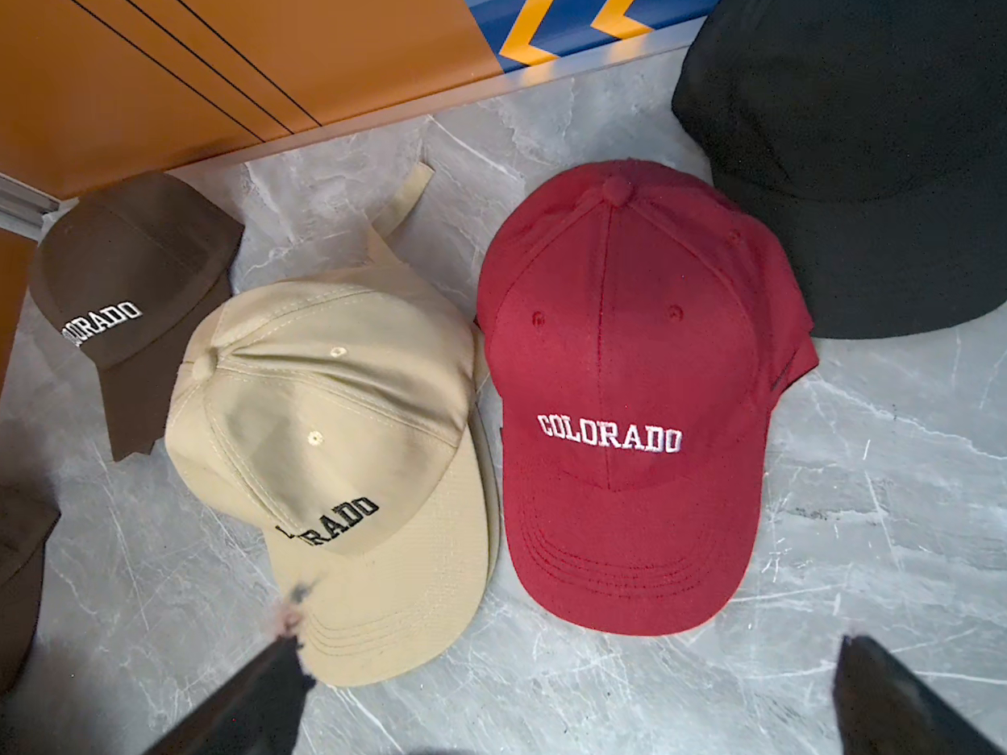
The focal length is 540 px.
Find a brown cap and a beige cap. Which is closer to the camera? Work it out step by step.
Brown cap: pixel (131, 262), depth ≈ 45.0 cm
Beige cap: pixel (320, 433), depth ≈ 32.3 cm
Depths: 32.3 < 45.0
Closer: beige cap
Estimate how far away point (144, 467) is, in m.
0.493
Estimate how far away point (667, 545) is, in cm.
30.2
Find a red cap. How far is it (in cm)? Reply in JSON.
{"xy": [642, 313], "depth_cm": 26.0}
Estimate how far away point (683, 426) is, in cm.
28.1
